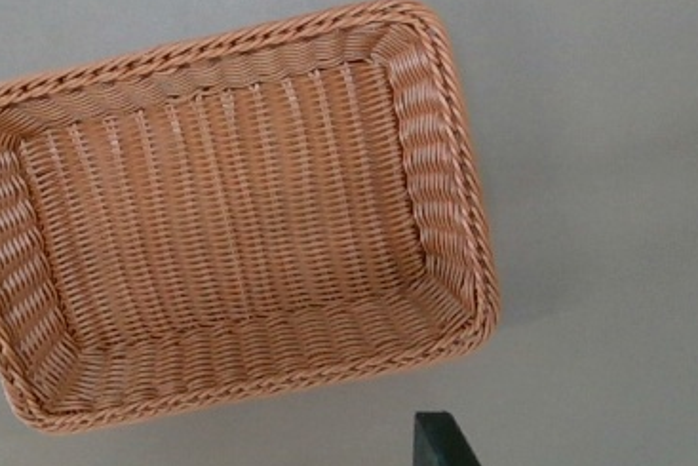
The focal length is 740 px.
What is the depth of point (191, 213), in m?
0.54
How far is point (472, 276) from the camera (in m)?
0.49
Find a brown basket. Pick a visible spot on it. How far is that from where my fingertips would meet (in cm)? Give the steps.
Where the fingertips would meet: at (199, 429), depth ≈ 16.4 cm
Brown basket: at (229, 217), depth ≈ 54.1 cm
Forward = object depth - fingertip depth = 54.1 - 16.4 = 37.7 cm
Right of the fingertips ≈ -0.2 cm
Down from the fingertips ≈ -1.3 cm
Total distance = sqrt(forward^2 + right^2 + down^2) = sqrt(37.7^2 + (-0.2)^2 + (-1.3)^2) = 37.7 cm
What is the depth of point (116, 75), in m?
0.48
